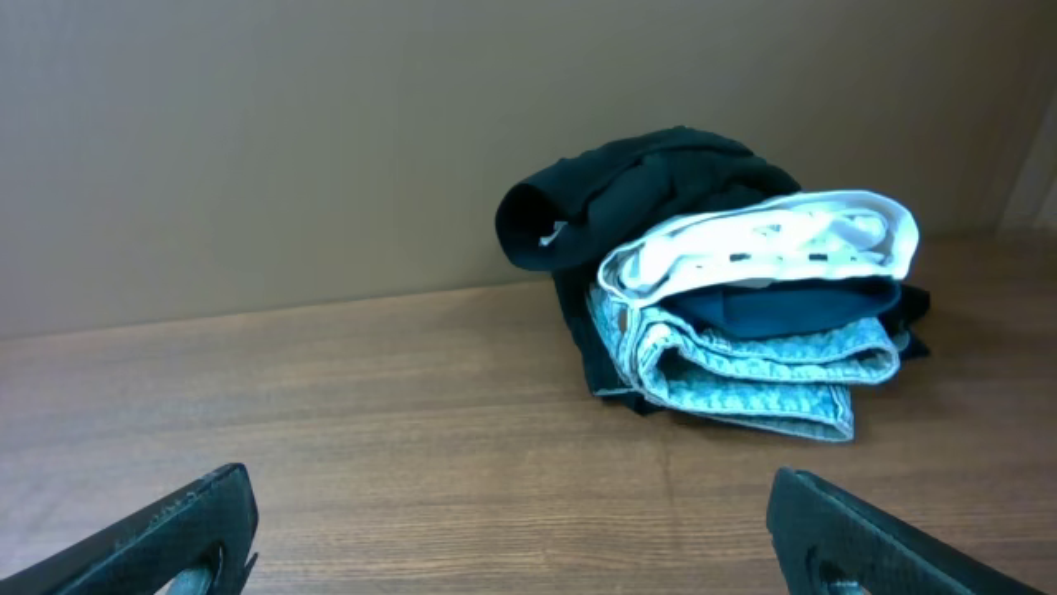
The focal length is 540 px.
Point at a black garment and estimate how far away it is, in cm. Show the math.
Location: (805, 306)
Opposite edges: (676, 315), (897, 302)
Span in the image = sqrt((897 - 676)^2 + (315 - 302)^2) = 221 px
True span ≈ 14.5 cm
Depth = focal length * true span / span in the image = 540 * 14.5 / 221 = 35.4 cm
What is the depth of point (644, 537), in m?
0.298
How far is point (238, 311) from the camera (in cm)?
66.2
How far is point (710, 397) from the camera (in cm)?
34.5
